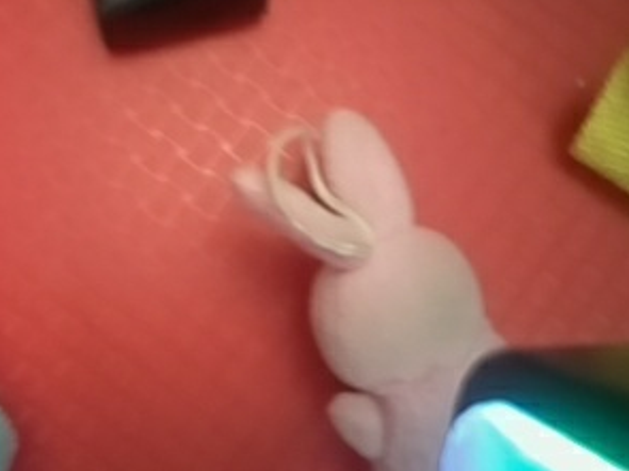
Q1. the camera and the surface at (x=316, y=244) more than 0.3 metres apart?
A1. no

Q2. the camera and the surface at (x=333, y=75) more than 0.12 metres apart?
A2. yes

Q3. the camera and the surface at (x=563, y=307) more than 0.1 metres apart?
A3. yes

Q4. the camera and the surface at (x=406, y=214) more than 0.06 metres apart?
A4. yes

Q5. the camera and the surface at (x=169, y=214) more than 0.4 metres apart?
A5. no

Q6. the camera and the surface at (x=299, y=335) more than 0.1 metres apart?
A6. yes

